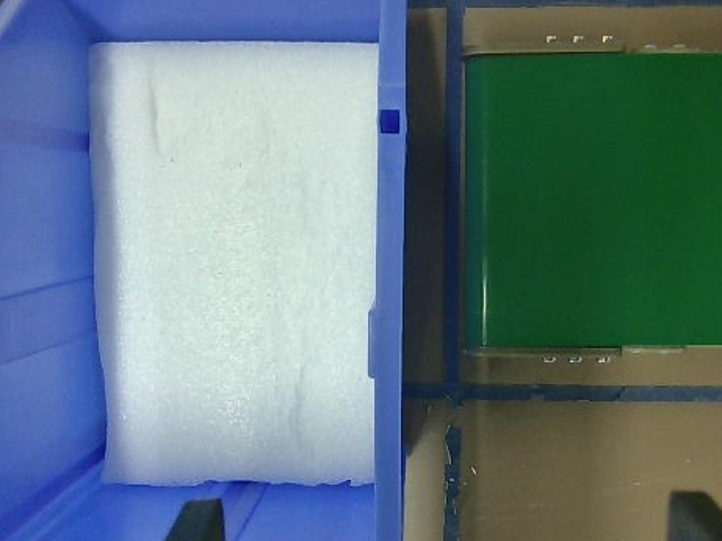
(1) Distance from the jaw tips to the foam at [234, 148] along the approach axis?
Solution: 26.9 cm
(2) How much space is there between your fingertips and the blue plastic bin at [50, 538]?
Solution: 29.3 cm
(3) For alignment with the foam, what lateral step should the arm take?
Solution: left 10.0 cm
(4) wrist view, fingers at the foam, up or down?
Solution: up
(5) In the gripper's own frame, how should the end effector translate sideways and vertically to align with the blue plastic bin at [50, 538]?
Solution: left 18.4 cm / down 11.2 cm
